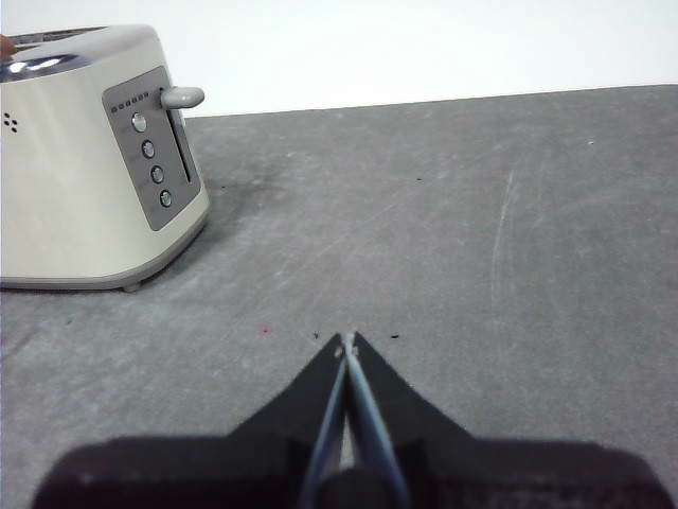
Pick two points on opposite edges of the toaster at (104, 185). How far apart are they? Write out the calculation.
Actual span ≈ 19.7 cm
Opposite edges: (104, 28), (104, 288)
Span in pixels = 288 - 28 = 260 px
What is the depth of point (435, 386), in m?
0.27
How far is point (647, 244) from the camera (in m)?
0.36
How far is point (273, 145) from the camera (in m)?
0.66
